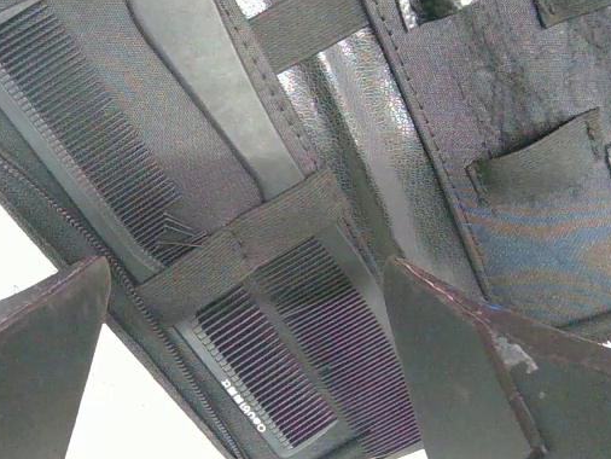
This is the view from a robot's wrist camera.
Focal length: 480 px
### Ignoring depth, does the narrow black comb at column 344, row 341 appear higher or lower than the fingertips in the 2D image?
lower

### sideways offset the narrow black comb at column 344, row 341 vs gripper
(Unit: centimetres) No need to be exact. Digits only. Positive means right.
+4

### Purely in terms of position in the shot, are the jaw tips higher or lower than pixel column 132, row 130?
lower

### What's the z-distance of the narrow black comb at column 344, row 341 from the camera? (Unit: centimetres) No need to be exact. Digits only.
18

